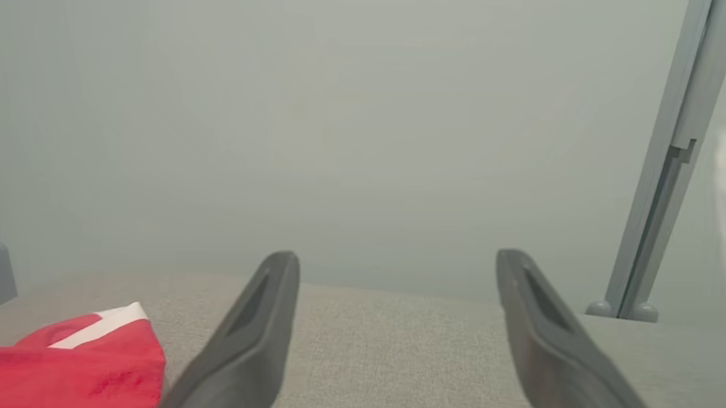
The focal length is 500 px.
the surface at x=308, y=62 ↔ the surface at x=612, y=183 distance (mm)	439
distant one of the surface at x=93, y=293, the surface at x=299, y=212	surface at x=299, y=212
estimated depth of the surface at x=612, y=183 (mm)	662
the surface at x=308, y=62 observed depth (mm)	657
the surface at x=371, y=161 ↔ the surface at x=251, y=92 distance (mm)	180
